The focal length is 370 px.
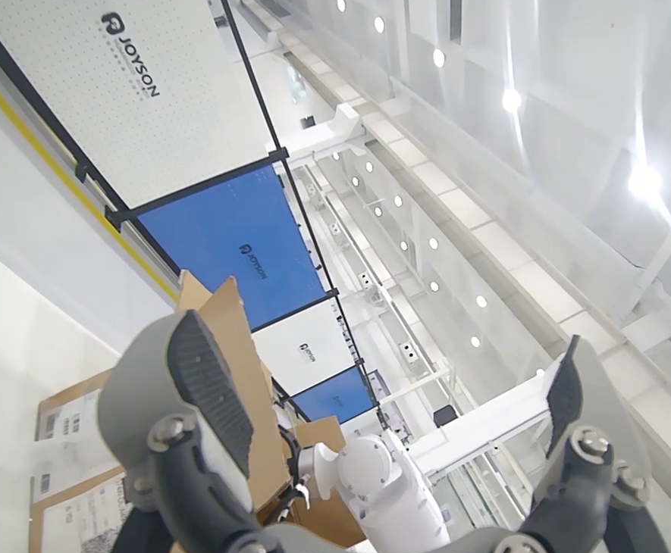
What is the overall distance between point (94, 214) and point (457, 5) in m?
5.49

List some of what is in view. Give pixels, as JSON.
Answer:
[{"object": "lit ceiling", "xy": [653, 72]}]

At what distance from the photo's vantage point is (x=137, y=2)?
6.267 ft

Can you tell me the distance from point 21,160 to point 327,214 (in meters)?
6.86

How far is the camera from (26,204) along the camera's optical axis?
5.852ft

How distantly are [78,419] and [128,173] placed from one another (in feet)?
7.68

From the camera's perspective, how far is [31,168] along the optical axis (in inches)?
76.20

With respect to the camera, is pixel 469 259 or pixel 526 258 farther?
pixel 469 259

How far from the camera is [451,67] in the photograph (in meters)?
5.78

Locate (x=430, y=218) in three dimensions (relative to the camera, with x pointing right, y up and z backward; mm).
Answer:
(1856, 1143, -7086)

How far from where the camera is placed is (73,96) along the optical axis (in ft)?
6.78

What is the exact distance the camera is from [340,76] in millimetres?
8798

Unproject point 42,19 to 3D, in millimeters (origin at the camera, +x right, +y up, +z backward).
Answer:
(-1348, 1181, -1842)

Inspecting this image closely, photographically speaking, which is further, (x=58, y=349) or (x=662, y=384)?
(x=662, y=384)

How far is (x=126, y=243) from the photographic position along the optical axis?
2.58 metres

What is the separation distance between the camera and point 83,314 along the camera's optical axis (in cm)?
180.2

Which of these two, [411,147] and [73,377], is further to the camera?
[411,147]

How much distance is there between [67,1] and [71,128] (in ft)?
1.95
